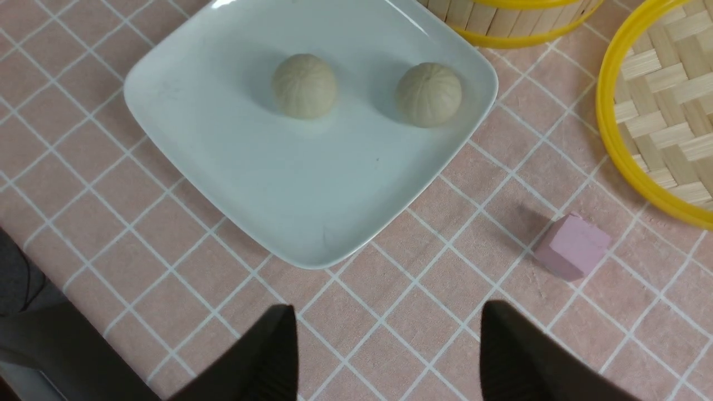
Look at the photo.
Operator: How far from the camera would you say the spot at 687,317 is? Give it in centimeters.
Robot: around 38.4cm
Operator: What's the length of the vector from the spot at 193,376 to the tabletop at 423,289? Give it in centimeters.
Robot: around 18.1cm
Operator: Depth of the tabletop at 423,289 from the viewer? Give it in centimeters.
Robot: around 38.8cm
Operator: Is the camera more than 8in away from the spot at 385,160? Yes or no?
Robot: yes
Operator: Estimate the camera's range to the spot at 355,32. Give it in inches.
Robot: around 17.5in
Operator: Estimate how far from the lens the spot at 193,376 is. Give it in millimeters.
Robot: around 368mm
